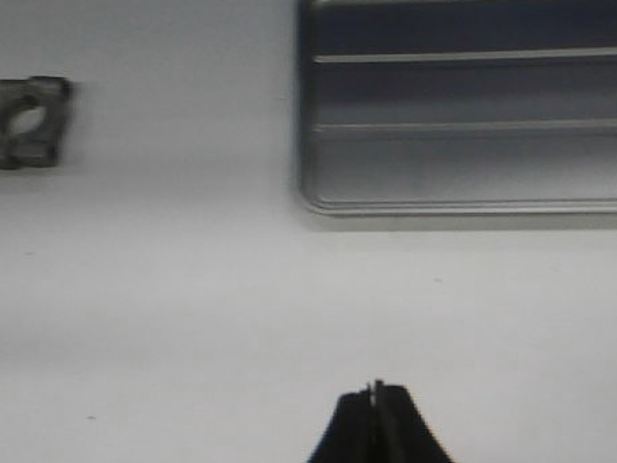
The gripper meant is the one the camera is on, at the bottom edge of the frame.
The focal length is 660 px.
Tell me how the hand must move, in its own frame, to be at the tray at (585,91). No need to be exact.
11 cm right, 3 cm up, 27 cm forward.
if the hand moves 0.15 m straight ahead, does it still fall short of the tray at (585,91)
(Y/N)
Y.
